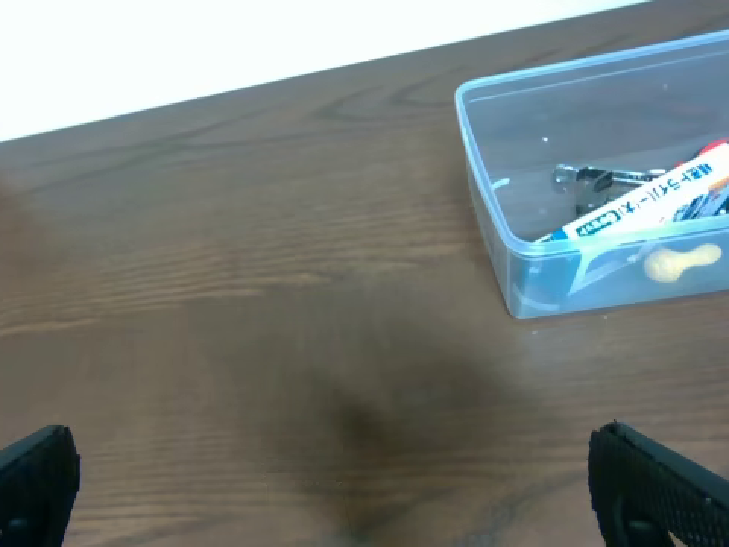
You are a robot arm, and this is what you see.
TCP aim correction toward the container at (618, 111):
right by 0.236 m, up by 0.012 m
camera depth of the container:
0.425 m
